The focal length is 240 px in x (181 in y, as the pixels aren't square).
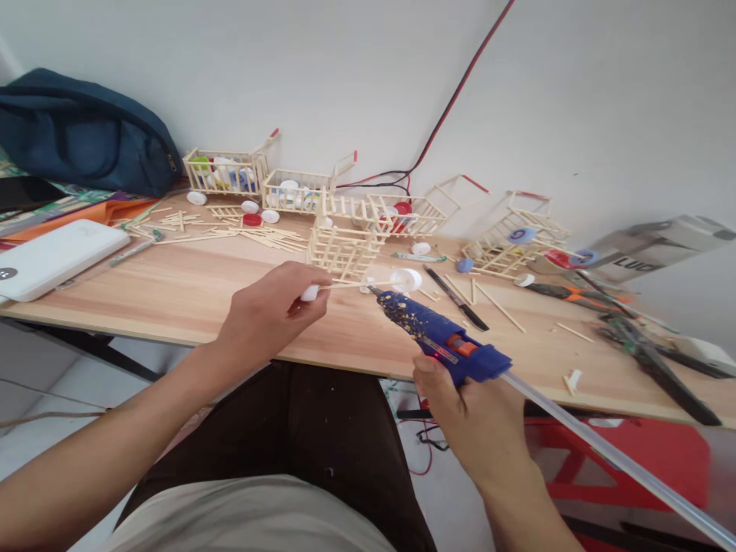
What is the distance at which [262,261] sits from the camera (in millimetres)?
343

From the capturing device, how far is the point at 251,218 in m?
0.40

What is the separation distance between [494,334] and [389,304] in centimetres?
25.6

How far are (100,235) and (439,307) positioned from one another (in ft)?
1.59

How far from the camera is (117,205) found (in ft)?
0.90

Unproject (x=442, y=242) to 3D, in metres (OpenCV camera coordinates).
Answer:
(0.148, -0.094, 0.559)

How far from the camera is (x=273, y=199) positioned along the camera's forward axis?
0.39 metres

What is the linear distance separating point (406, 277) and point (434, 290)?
17.6cm

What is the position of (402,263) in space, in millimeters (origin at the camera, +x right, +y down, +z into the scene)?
(56, -29, 454)

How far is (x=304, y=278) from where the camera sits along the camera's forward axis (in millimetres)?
171

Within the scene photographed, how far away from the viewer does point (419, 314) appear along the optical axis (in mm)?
192

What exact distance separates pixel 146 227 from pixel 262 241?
177mm

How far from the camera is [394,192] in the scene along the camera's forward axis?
1.590ft

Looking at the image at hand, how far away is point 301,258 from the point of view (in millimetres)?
378

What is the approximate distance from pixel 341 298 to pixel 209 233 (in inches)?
9.86

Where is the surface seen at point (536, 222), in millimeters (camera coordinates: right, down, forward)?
(247, -107, 440)

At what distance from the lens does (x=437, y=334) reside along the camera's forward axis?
0.601 ft
